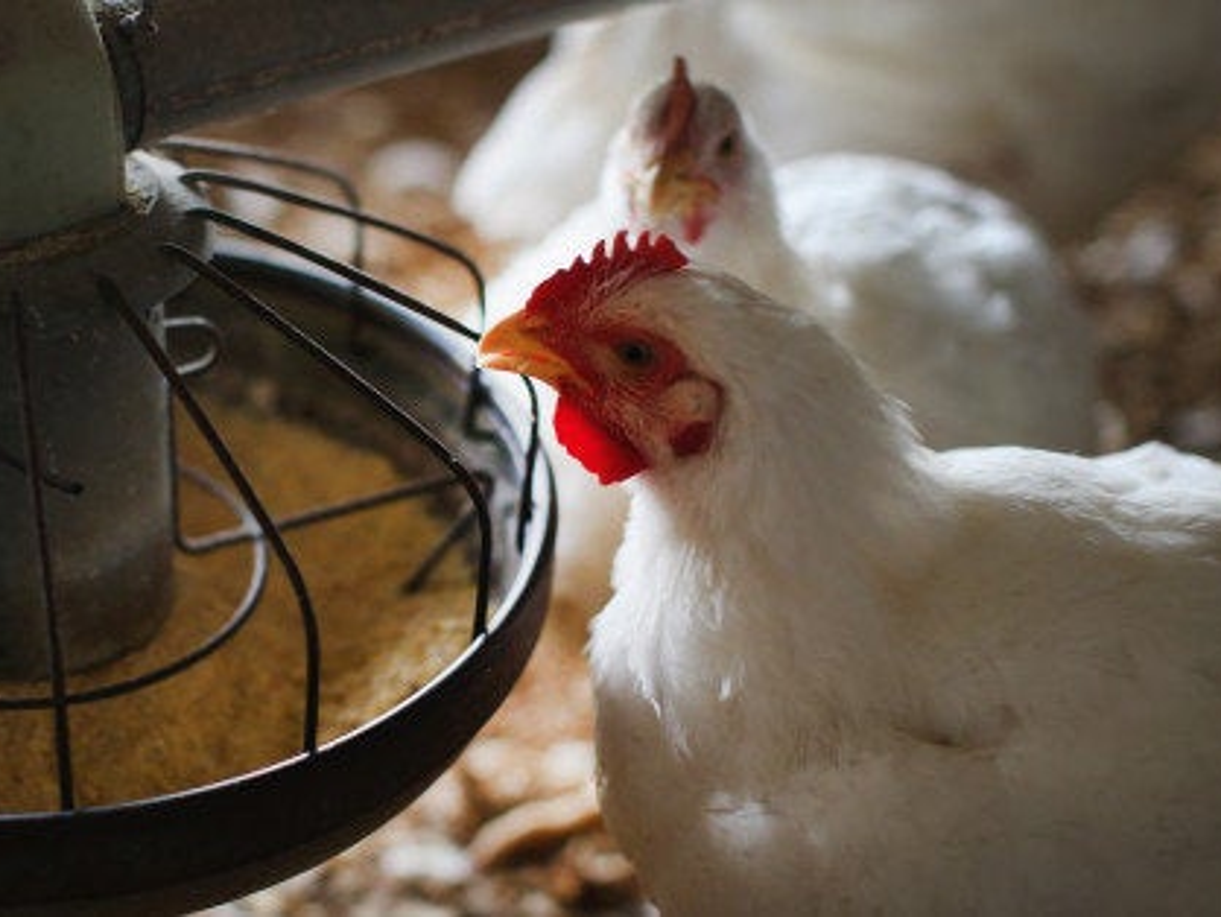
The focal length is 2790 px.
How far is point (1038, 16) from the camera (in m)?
1.370
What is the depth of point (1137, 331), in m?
1.455
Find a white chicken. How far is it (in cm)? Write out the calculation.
Pixel: (851, 275)
Opposite edges: (559, 229), (1091, 340)
Size in the image = √((1091 − 559)² + (340 − 229)²) = 543 px
Physical size ≈ 22.0 cm
Depth = focal length × physical size ÷ size in the image = 2790 × 22.0 ÷ 543 = 113.0 cm
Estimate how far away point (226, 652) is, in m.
0.960
